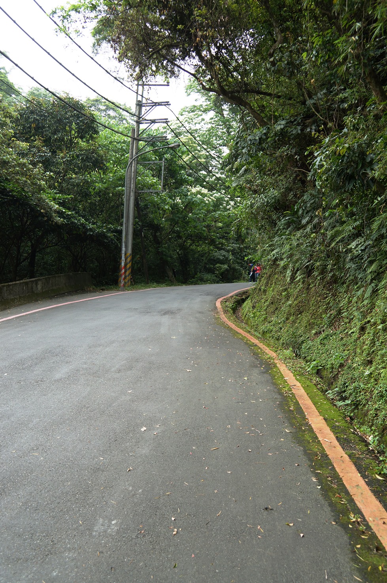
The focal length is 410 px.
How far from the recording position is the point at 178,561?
2.27 meters

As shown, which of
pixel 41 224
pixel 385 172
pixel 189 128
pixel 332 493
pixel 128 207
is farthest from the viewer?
pixel 189 128

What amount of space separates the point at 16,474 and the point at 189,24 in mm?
8952

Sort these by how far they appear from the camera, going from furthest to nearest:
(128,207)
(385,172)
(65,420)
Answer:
(128,207), (385,172), (65,420)

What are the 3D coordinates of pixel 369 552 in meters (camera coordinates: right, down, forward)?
(1.02, 1.51, 2.37)

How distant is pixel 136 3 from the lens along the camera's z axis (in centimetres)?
868

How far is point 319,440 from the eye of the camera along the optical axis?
3.82 m

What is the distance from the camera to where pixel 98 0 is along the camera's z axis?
30.9 feet

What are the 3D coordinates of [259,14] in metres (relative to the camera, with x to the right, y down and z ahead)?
(1.34, -5.57, 8.23)

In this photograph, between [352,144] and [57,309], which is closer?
[352,144]

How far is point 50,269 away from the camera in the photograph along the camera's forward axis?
21609 mm

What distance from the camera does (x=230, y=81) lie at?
383 inches

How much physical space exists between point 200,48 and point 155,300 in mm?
7916

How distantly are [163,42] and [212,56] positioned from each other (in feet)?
4.20

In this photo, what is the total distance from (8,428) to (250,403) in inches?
99.6

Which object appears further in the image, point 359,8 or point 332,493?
point 359,8

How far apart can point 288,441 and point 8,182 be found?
12420 mm

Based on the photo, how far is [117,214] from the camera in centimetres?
2398

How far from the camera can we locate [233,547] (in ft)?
7.81

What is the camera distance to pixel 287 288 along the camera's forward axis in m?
9.29

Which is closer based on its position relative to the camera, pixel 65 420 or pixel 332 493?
pixel 332 493

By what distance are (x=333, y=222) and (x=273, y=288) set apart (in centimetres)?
342

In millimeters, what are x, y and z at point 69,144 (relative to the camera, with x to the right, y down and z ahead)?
(-6154, -7300, 20266)
